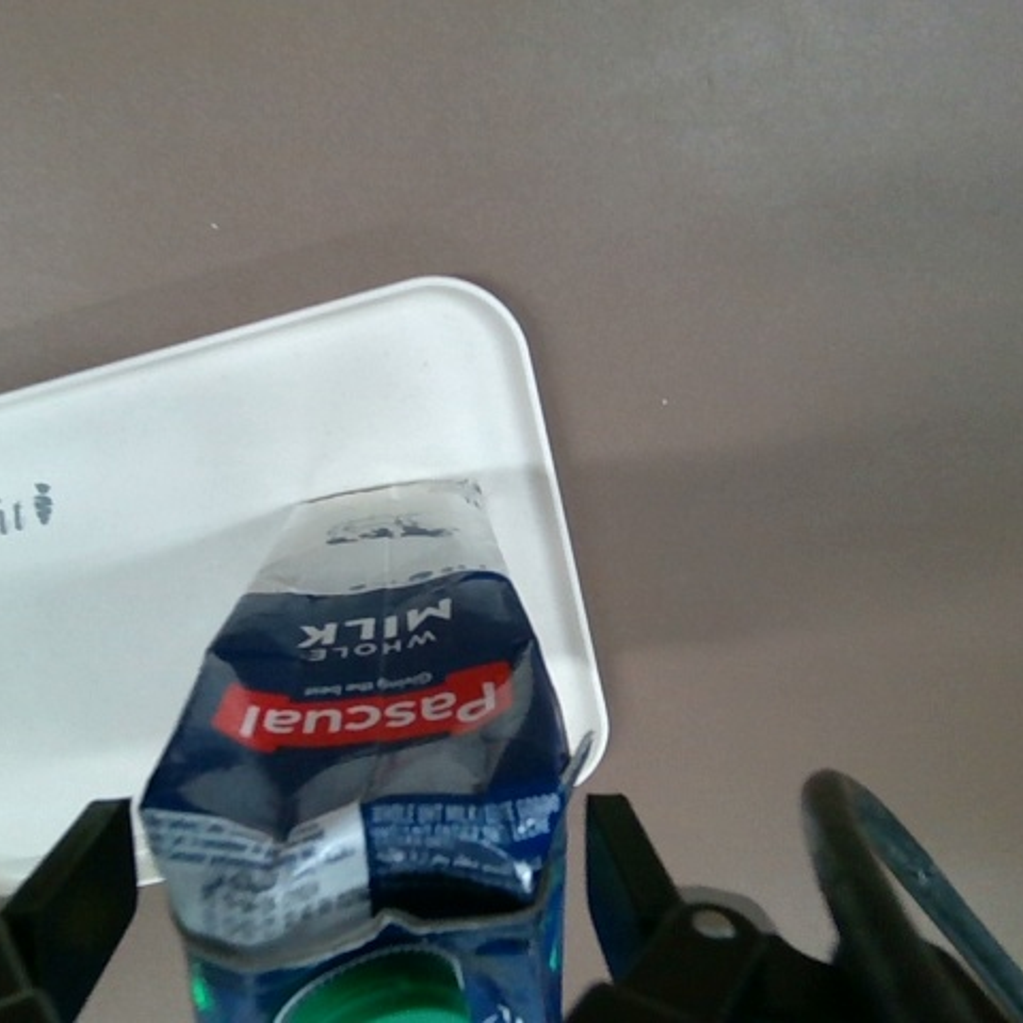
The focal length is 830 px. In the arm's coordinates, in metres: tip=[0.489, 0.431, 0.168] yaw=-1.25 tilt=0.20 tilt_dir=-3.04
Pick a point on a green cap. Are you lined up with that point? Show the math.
Green cap: at (406, 985)
Where the gripper would land: (360, 815)
Gap right in the image: about 0.011 m
Gap up in the image: about 0.002 m
Image right, in the arm's axes = (cos(yaw), sin(yaw)) = (cos(-1.25), sin(-1.25)) = (0.315, -0.949)
Image up, in the arm's axes = (-sin(yaw), cos(yaw)) = (0.949, 0.315)
Move = gap right * image right + gap up * image up = 0.011 * (0.315, -0.949) + 0.002 * (0.949, 0.315) = (0.005, -0.010) m
Target = tip + move = (0.489, 0.431) + (0.005, -0.010) = (0.494, 0.421) m
Length of the move = sqrt(0.005^2 + (-0.010)^2) = 0.011 m
Lined up (within 0.02 m)? 0.011 < 0.02, so yes
